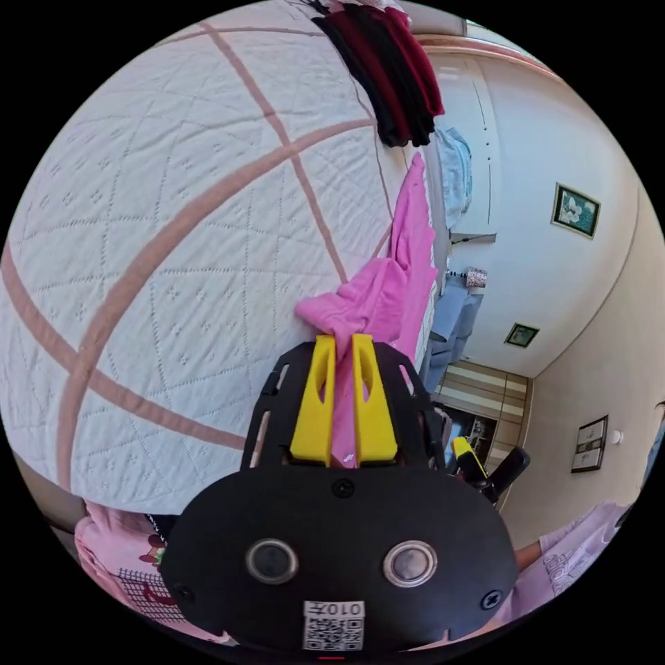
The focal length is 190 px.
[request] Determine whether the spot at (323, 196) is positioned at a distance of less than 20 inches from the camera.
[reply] Yes.
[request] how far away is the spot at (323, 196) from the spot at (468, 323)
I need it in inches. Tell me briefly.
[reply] Around 138.9 inches, point to point.
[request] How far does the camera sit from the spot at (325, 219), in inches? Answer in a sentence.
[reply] It's roughly 8.0 inches from the lens.
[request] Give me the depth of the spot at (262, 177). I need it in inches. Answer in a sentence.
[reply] The depth is 4.8 inches.
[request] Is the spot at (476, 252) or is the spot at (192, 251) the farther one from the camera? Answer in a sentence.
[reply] The spot at (476, 252) is the more distant one.
